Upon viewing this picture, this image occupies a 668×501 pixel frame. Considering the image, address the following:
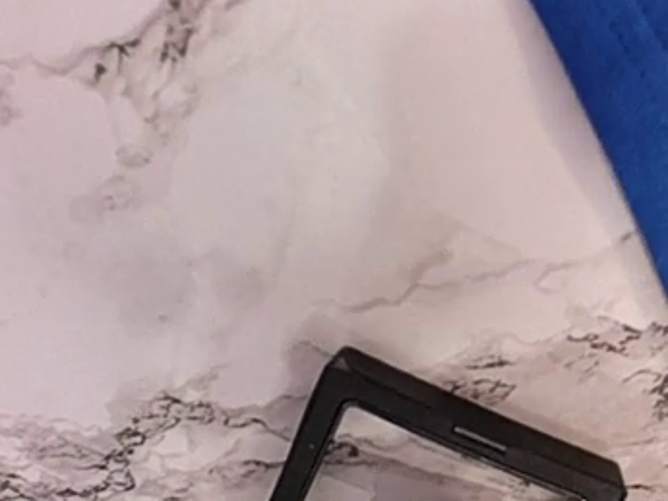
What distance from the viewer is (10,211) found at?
15.8 cm

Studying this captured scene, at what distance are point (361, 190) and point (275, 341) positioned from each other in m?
0.040

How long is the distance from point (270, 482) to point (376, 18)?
112 millimetres

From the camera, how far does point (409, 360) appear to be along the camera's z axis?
0.137 metres

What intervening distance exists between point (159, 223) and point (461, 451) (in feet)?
0.268

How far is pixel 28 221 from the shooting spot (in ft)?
0.515

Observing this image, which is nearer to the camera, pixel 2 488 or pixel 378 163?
pixel 378 163

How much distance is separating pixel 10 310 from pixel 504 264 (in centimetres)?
13.1

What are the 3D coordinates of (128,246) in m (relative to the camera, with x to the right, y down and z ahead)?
(-0.048, -0.001, 0.149)

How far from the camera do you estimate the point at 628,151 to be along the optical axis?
109mm

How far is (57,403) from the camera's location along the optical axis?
0.174 m

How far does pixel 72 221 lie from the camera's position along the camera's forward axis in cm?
15.2

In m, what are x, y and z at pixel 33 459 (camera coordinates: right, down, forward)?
(-0.094, 0.065, 0.186)

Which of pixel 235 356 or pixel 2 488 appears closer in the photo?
pixel 235 356

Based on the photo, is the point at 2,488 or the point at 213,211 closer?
the point at 213,211

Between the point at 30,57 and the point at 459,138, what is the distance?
10.2cm

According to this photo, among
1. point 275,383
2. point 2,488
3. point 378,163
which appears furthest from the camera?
point 2,488

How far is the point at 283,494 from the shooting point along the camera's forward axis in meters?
0.146

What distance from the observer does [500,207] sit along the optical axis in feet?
0.400

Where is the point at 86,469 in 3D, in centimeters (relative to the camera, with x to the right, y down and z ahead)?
(-7.4, 6.4, 17.9)

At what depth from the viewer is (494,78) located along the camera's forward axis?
4.52 inches

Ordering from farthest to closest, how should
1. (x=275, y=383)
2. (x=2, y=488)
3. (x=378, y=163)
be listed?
(x=2, y=488)
(x=275, y=383)
(x=378, y=163)

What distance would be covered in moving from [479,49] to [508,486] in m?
0.094
